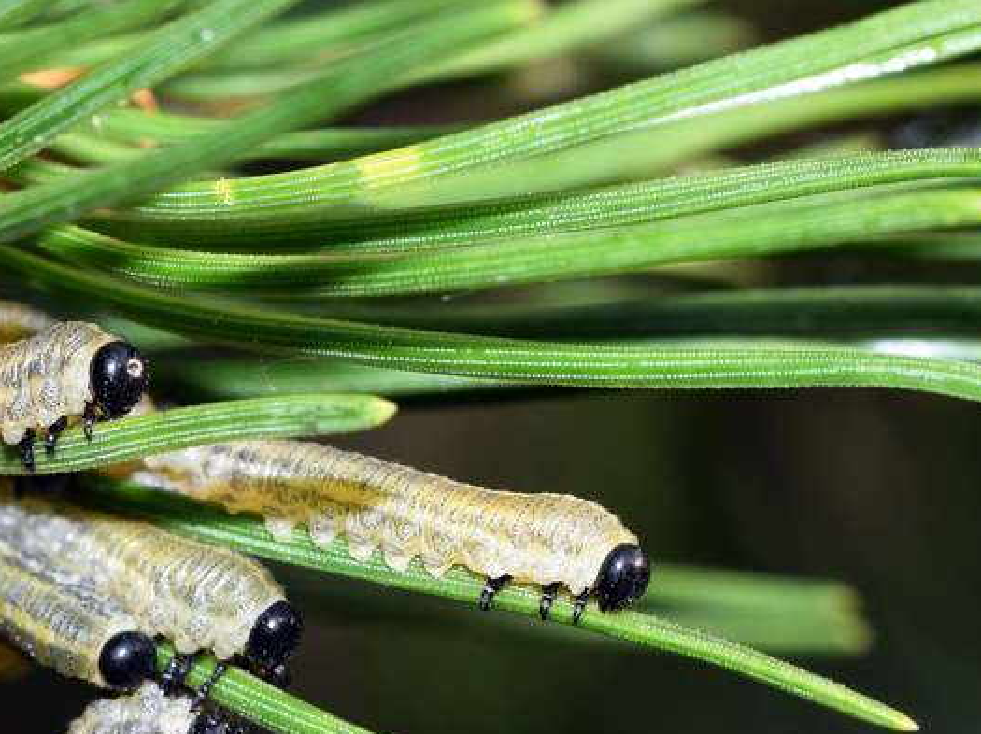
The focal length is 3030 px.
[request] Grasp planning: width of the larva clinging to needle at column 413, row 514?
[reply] Approximately 3 millimeters
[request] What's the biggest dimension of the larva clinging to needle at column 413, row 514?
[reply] Approximately 18 millimeters
